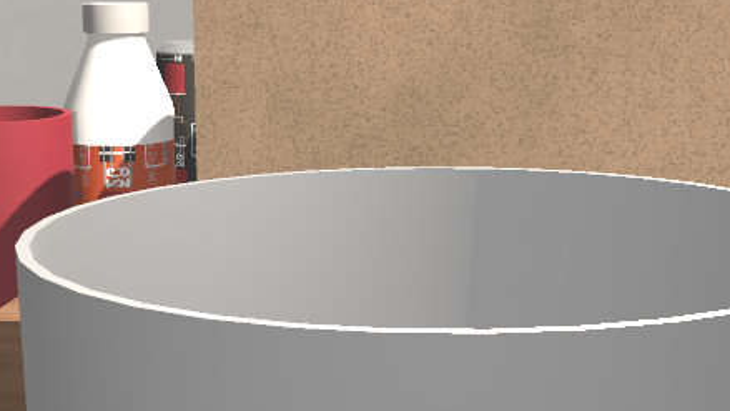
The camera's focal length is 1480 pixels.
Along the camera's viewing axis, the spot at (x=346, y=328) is 26 cm out.
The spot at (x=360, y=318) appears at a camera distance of 46 cm.
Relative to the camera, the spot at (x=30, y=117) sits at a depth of 66 cm.
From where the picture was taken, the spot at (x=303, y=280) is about 45 cm away.
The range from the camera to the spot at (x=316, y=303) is 45 cm.
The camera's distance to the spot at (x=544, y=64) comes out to 49 cm.
